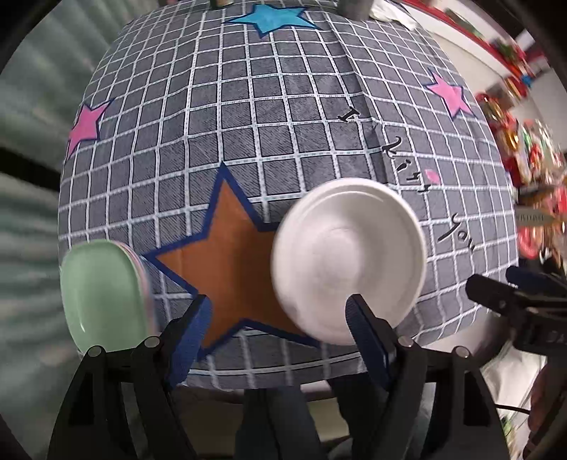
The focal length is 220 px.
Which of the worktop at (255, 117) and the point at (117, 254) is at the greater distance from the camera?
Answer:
the worktop at (255, 117)
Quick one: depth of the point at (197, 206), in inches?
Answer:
8.3 in
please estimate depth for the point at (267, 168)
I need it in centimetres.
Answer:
21.8 cm
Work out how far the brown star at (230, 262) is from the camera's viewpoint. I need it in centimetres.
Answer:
21.3 cm
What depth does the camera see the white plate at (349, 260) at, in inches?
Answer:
8.2 in
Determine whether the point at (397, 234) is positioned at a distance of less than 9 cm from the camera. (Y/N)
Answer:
N
